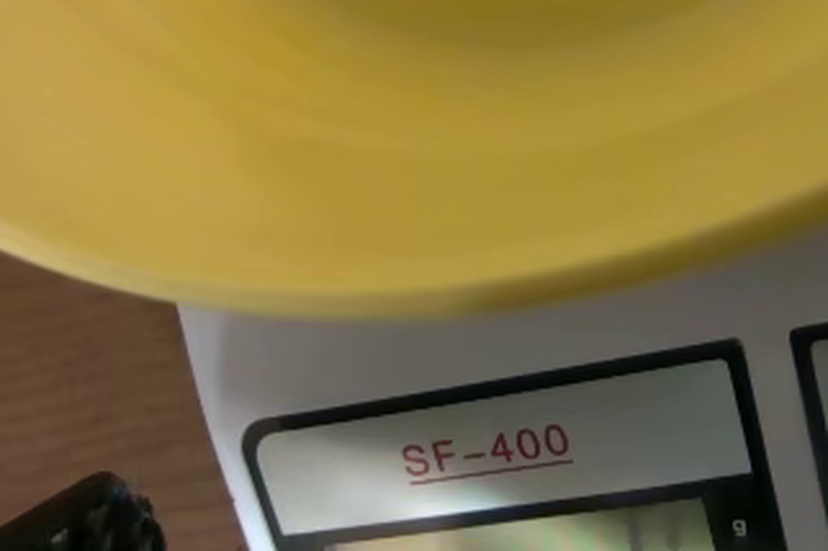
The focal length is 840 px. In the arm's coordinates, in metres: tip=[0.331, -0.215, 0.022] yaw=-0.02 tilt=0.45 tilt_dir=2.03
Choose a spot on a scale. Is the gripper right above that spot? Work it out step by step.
Scale: pixel (469, 341)
Going straight down, the gripper lands at: (539, 488)
Offset right in the image ≈ -0.008 m
Offset up in the image ≈ 0.019 m
Image right, in the arm's axes = (cos(yaw), sin(yaw)) = (cos(-0.02), sin(-0.02)) = (1.000, -0.020)
Image up, in the arm's axes = (-sin(yaw), cos(yaw)) = (0.020, 1.000)
Move = offset right · image right + offset up · image up = -0.008 · (1.000, -0.020) + 0.019 · (0.020, 1.000) = (-0.008, 0.019) m
Target = tip + move = (0.331, -0.215) + (-0.008, 0.019) = (0.323, -0.196) m
Length of the move = √((-0.008)² + 0.019²) = 0.021 m
Lined up (within 0.02 m)? 0.021 ≥ 0.02, so no
